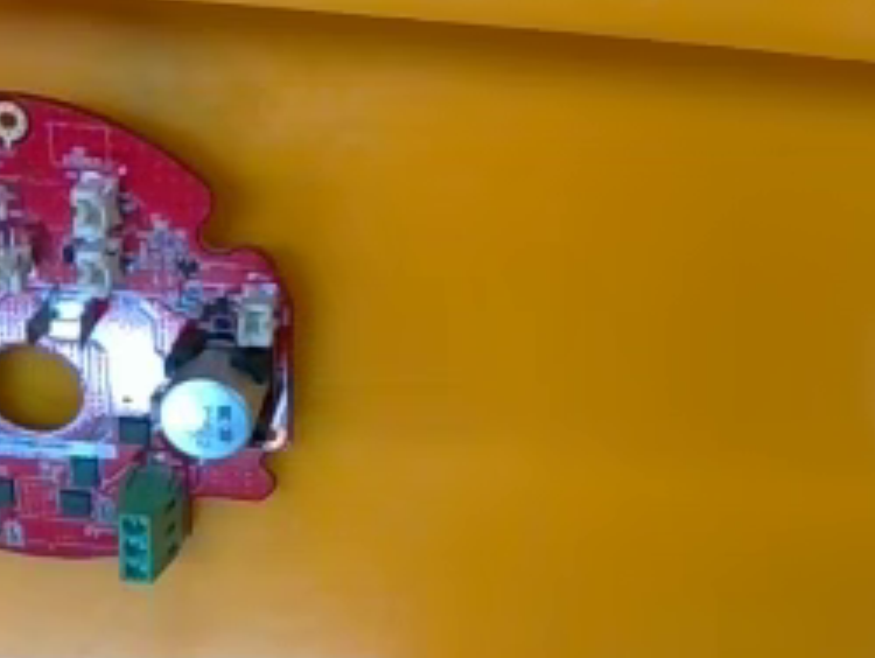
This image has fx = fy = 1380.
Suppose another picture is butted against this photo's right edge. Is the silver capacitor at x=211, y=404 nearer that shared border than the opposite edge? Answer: no
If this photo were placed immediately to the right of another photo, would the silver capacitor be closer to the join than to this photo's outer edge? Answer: yes
